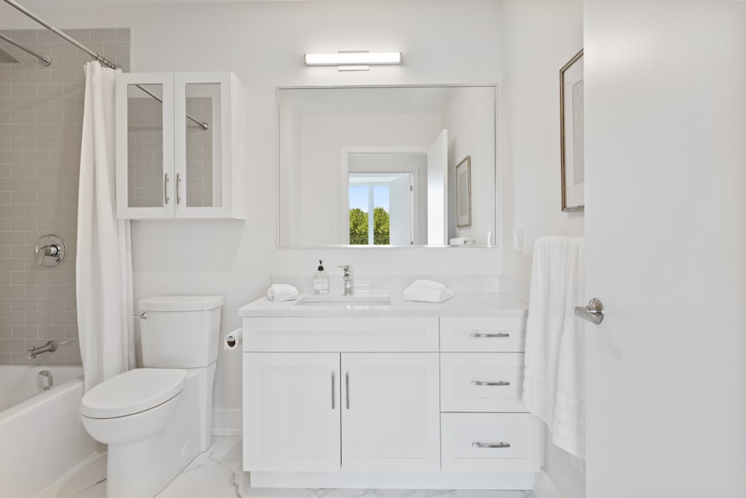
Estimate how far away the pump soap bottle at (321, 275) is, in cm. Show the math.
Endpoints: (321, 260), (320, 295)
Real size ≈ 19.2 cm
Size in pixels = sqrt((321 - 320)^2 + (295 - 260)^2) = 35 px
Focal length ≈ 420 px
Depth = focal length * real size / size in pixels = 420 * 19.2 / 35 = 230.4 cm
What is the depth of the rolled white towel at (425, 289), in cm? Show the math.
Endpoints: (403, 290), (453, 294)
Real size ≈ 24.4 cm
Size in pixels = sqrt((453 - 403)^2 + (294 - 290)^2) = 50 px
Depth = focal length * real size / size in pixels = 420 * 24.4 / 50 = 205.0 cm
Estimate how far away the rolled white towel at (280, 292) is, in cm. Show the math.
Endpoints: (266, 292), (298, 292)
Real size ≈ 16.2 cm
Size in pixels = 298 - 266 = 32 px
Depth = focal length * real size / size in pixels = 420 * 16.2 / 32 = 212.6 cm
